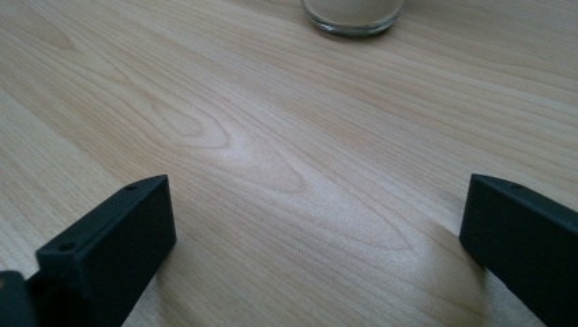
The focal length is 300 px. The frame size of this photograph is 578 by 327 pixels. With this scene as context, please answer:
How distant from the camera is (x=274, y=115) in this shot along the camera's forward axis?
0.400 ft

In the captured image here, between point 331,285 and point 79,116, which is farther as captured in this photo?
point 79,116

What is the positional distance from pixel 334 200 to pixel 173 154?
0.06 meters

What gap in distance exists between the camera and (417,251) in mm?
88

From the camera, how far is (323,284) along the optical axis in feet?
0.27

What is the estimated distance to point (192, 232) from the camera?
0.09 metres

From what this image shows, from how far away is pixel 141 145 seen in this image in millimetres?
113

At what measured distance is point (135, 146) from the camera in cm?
11.2

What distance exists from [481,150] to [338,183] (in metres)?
0.06

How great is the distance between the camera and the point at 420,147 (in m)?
0.11

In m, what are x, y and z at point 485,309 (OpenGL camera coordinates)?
(0.053, -0.039, -0.078)

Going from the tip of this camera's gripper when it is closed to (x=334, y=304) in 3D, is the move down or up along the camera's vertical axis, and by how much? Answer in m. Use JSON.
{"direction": "down", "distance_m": 0.031}

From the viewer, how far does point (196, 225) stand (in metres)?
0.09

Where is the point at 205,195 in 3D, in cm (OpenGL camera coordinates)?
(-2.8, -1.1, -10.0)

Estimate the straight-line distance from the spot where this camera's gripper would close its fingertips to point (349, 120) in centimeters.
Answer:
3.0

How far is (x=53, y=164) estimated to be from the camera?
0.11 meters

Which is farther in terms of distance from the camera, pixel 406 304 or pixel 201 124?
pixel 201 124

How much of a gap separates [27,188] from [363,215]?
11.4cm

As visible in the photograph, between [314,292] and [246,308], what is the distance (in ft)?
0.06

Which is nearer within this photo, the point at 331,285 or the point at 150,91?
the point at 331,285

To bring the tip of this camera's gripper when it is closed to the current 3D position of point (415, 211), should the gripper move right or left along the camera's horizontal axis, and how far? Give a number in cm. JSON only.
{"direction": "right", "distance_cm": 3.2}

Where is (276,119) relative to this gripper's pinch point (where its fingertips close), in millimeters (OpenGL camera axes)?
(-14, 24, -8)

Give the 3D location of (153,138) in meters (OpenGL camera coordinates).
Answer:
(-0.052, 0.010, -0.115)

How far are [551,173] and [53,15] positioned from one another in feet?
0.85

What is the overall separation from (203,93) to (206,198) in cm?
5.2
